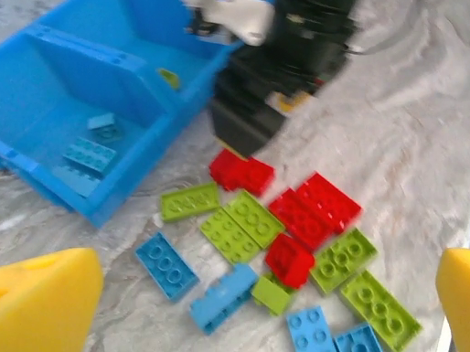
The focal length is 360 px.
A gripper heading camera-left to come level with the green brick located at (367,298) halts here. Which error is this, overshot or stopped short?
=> Overshot
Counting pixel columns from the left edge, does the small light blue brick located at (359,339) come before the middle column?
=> No
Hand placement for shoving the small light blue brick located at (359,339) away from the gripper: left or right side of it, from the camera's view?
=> Left
